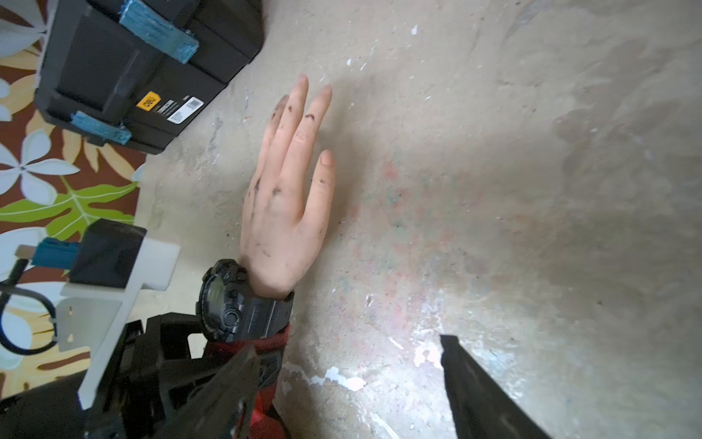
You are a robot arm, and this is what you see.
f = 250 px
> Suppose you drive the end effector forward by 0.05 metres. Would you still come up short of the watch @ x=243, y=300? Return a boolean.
True
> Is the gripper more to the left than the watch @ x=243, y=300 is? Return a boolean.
False
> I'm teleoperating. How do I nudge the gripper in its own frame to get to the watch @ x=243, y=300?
Left 0.076 metres, down 0.039 metres and forward 0.069 metres
